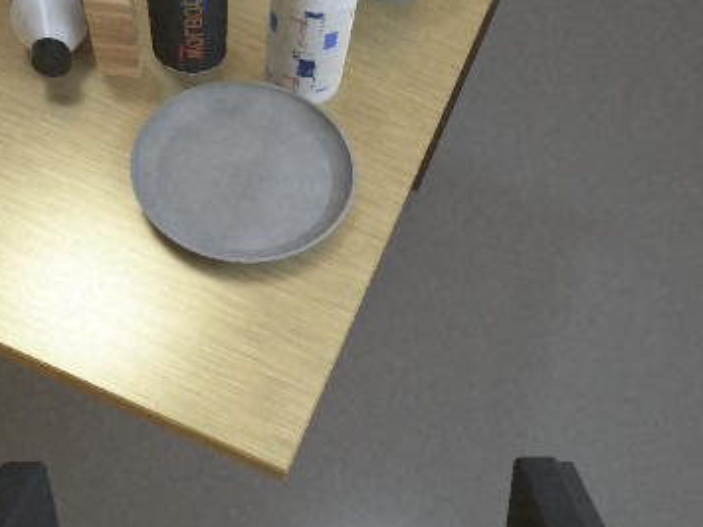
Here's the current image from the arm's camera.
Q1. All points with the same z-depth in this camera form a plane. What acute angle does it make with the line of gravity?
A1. 59°

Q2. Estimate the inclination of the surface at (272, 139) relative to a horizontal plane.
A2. 0°

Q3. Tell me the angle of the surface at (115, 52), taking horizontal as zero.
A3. 90°

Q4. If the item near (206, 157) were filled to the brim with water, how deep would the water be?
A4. 0.5 inches

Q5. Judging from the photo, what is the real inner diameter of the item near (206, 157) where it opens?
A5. 6.8 inches

